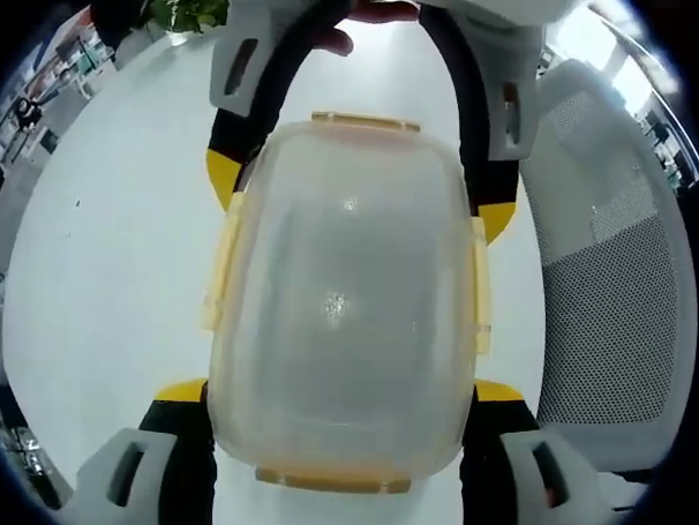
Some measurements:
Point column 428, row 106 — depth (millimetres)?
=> about 239 mm
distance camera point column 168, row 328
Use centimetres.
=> about 15.0 cm
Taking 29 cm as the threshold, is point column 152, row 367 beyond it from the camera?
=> no
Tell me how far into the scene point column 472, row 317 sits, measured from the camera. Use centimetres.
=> about 9.1 cm
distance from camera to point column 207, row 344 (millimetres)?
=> about 149 mm
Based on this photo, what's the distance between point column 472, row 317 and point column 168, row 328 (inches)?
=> about 8.1 in
